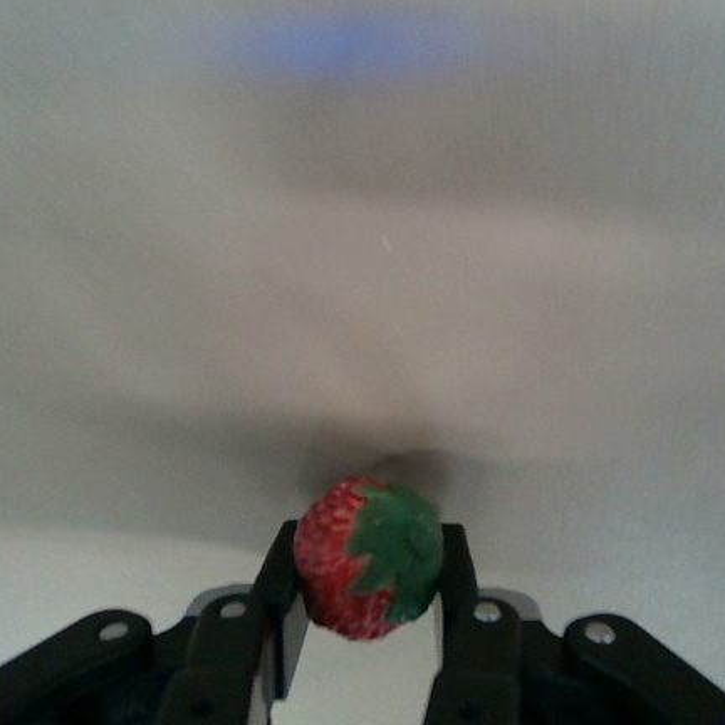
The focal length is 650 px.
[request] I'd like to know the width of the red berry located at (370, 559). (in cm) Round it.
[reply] Somewhere near 3 cm.
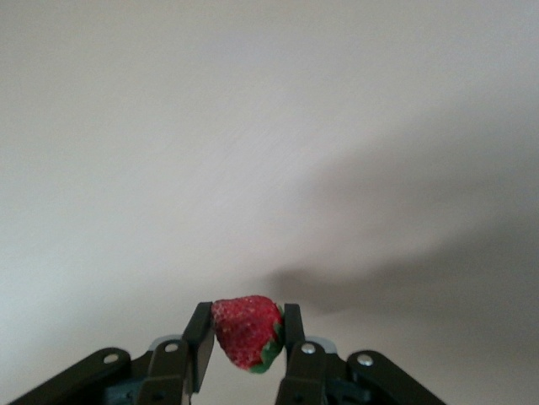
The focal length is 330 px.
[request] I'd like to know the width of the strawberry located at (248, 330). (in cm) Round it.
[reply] Somewhere near 3 cm.
